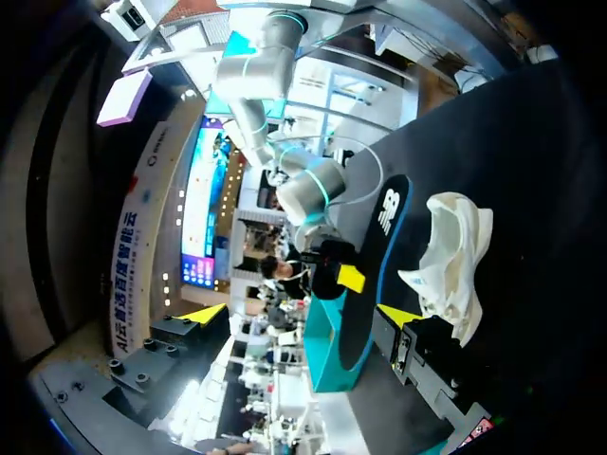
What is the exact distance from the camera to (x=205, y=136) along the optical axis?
5793 millimetres

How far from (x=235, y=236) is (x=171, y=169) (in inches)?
122.81

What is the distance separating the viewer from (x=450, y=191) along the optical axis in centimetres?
33.7

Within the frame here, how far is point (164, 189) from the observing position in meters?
4.585

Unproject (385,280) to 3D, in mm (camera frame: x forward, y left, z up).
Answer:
(551, -249, -143)

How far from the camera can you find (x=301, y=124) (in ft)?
12.942

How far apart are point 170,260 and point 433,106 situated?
24.752 feet

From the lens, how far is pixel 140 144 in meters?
3.882

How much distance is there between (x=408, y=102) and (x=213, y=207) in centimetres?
634.3

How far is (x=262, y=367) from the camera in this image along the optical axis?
4.433 meters

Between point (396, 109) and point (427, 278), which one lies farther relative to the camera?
point (396, 109)

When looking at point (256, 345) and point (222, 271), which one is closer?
point (256, 345)

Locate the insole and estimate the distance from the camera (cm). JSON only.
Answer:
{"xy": [378, 242], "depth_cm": 23.3}

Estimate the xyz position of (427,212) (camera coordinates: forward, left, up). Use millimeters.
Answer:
(411, -298, 46)

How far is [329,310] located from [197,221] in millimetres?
6818

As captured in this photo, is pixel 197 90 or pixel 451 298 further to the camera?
pixel 197 90

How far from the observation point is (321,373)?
1.707 ft

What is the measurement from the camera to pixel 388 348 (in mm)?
80
